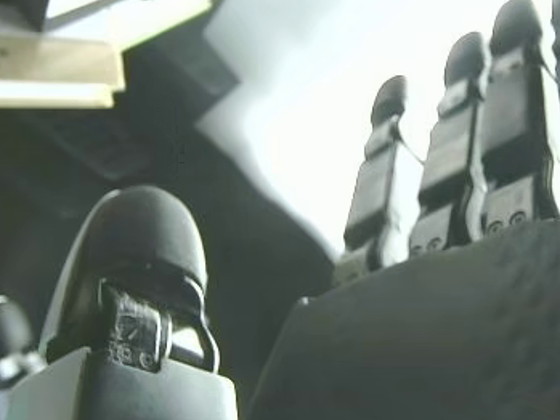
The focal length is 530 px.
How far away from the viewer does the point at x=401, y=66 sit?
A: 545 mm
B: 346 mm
A
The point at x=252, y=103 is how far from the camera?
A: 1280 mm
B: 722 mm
B
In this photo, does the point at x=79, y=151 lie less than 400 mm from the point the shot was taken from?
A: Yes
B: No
B
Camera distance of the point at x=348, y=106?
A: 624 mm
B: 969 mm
A
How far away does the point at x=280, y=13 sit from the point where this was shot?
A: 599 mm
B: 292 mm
A
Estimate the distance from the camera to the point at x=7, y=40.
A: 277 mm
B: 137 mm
A
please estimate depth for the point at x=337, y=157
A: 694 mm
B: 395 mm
A
